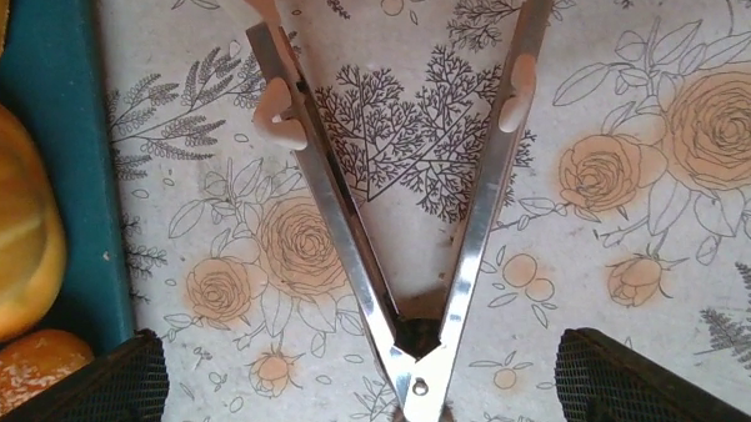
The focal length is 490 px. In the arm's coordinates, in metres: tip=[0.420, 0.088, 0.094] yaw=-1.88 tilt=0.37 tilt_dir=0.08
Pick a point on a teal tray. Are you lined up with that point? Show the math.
Teal tray: at (46, 78)
Where the gripper would land: (394, 253)
Error right in the image ≈ -0.129 m
Error up in the image ≈ 0.067 m
Image right, in the arm's axes = (cos(yaw), sin(yaw)) = (cos(-1.88), sin(-1.88)) = (-0.304, -0.953)
Image up, in the arm's axes = (-sin(yaw), cos(yaw)) = (0.953, -0.304)
Move = error right × image right + error up × image up = -0.129 × (-0.304, -0.953) + 0.067 × (0.953, -0.304) = (0.103, 0.103) m
New position = tip + move = (0.420, 0.088) + (0.103, 0.103) = (0.523, 0.191) m
Length of the move = √(0.103² + 0.103²) = 0.146 m
Lined up (within 0.02 m)? 0.146 ≥ 0.02, so no
